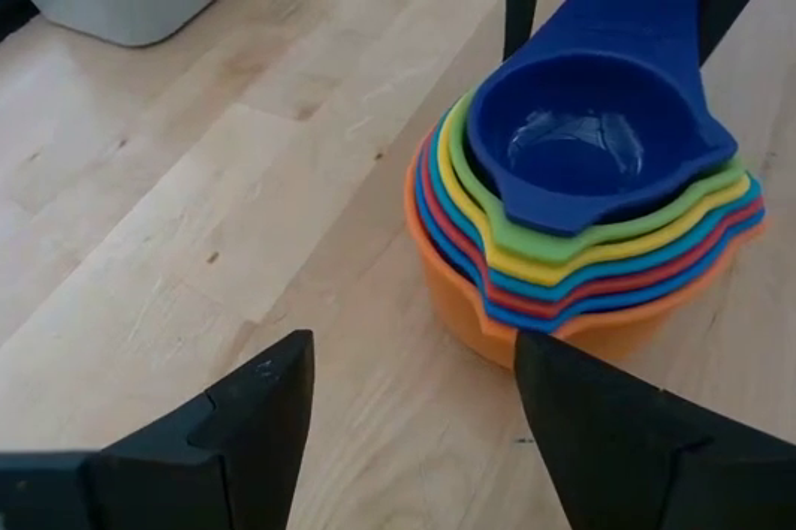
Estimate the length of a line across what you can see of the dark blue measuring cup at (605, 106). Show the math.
Real size ≈ 5.7 cm
Endpoints: (470, 145), (700, 80)
Size in pixels = √((700 − 470)² + (145 − 80)²) = 239 px
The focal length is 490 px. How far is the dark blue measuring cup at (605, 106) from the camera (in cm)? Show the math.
Distance = focal length × real size ÷ size in pixels = 490 × 5.7 ÷ 239 = 11.7 cm
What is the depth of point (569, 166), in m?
0.13
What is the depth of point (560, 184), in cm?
12.7
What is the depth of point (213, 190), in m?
0.22
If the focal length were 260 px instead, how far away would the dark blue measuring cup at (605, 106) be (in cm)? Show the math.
Distance = focal length × real size ÷ size in pixels = 260 × 5.7 ÷ 239 = 6.2 cm
